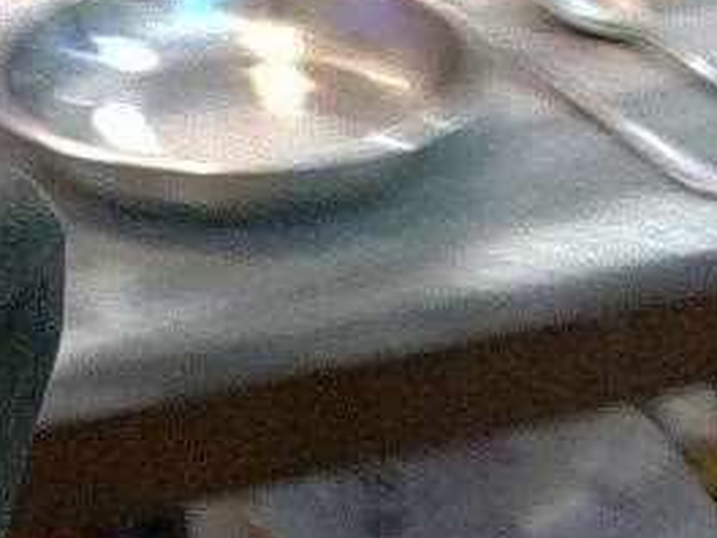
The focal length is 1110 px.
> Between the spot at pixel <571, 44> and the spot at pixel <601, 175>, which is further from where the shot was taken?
the spot at pixel <571, 44>
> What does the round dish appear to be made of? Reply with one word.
Metal
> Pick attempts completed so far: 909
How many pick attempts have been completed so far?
909 pick attempts
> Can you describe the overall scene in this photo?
A shiny, silver-coloured round dish sits on a greyish surface with a brown front edge, and long-handled silvery utensils lie to its right. The picture is blurry, and a dark object juts in at the left edge. Below the brown edge, a paler grey surface can be seen.
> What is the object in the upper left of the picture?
A shiny round dish
